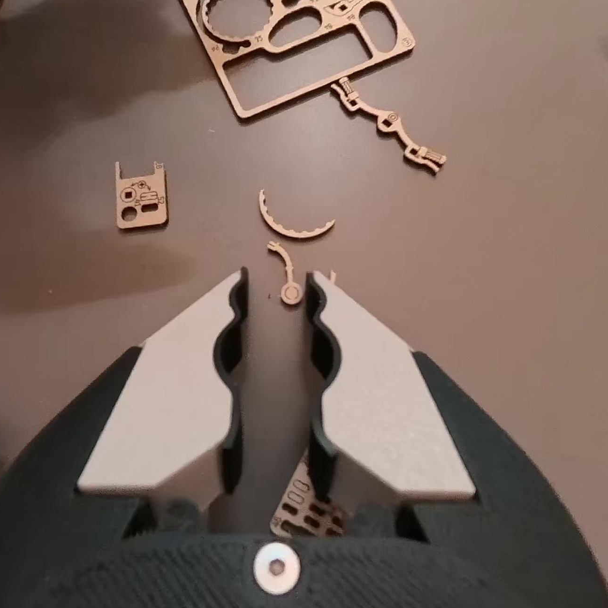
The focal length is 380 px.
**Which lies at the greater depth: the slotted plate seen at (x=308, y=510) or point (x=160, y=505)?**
slotted plate seen at (x=308, y=510)

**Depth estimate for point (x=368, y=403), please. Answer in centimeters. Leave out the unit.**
8.0

